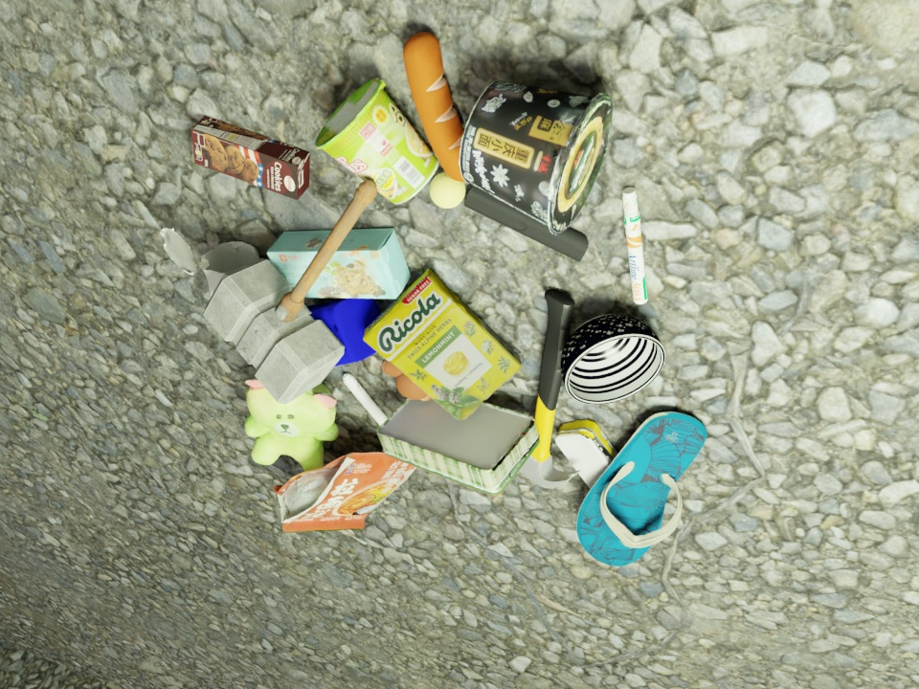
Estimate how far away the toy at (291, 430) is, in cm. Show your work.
Endpoints: (244, 427), (338, 427)
Physical size ≈ 14.4 cm
Size in the image = 338 − 244 = 94 px
Focal length ≈ 880 px
Distance = focal length × physical size / size in the image = 880 × 14.4 / 94 = 134.8 cm
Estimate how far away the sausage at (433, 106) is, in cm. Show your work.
Endpoints: (416, 33), (459, 181)
Physical size ≈ 16.1 cm
Size in the image = √((459 − 416)² + (181 − 33)²) = 154 px
Distance = focal length × physical size / size in the image = 880 × 16.1 / 154 = 92.0 cm
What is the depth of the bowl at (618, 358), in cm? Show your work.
Endpoints: (561, 358), (664, 358)
Physical size ≈ 12.1 cm
Size in the image = 664 − 561 = 103 px
Distance = focal length × physical size / size in the image = 880 × 12.1 / 103 = 103.4 cm
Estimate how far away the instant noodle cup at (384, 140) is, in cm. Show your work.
Endpoints: (340, 104), (424, 187)
Physical size ≈ 12.7 cm
Size in the image = √((424 − 340)² + (187 − 104)²) = 118 px
Distance = focal length × physical size / size in the image = 880 × 12.7 / 118 = 94.7 cm
